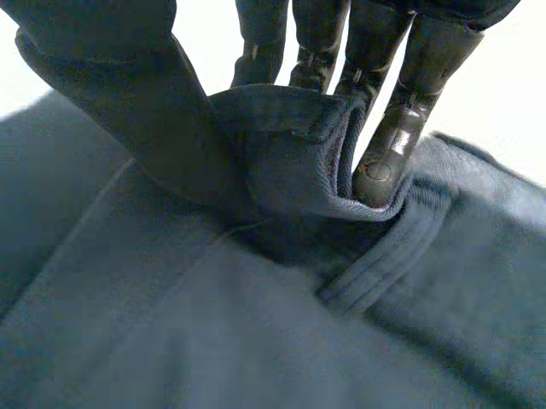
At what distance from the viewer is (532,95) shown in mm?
670

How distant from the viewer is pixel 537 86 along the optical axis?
0.673 metres
